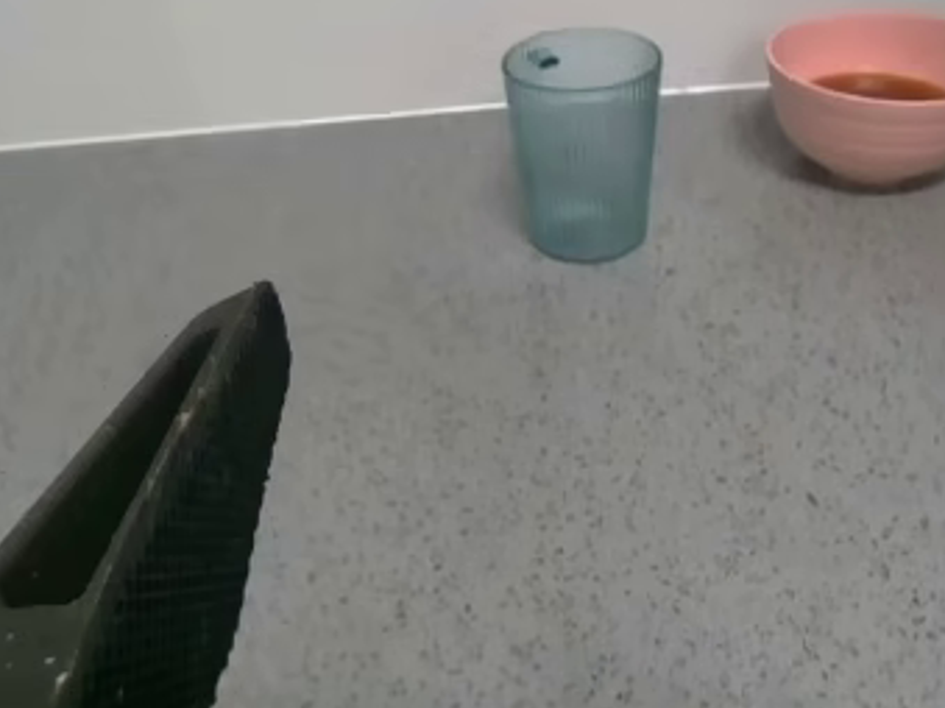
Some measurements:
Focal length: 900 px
Measured in 3D, the distance from the bowl at [893, 118] to the cup at [584, 143] is 17.8 cm.
The span of the cup at [584, 143] along its longest direction is 13.1 cm.
Edge to edge, the cup at [584, 143] spans 7.4 cm.
